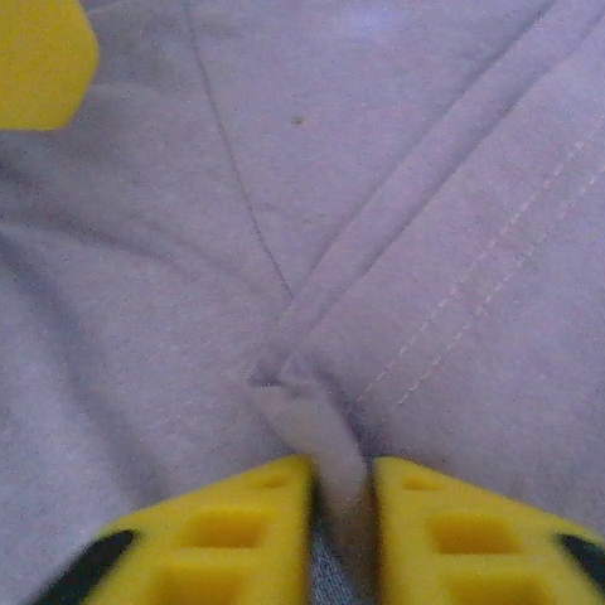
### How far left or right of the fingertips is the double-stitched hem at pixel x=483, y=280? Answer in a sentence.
The lateral move that lines the hand up with the double-stitched hem at pixel x=483, y=280 is 2.9 centimeters to the right.

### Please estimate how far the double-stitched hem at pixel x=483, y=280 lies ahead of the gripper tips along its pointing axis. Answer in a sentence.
In the gripper's forward direction, the gap from the tips to the double-stitched hem at pixel x=483, y=280 measures 2.6 centimeters.

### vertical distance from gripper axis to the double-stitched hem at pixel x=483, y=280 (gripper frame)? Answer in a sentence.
In the gripper's frame, the double-stitched hem at pixel x=483, y=280 sits relative to its pointing line, up or down, at 3.0 centimeters up.

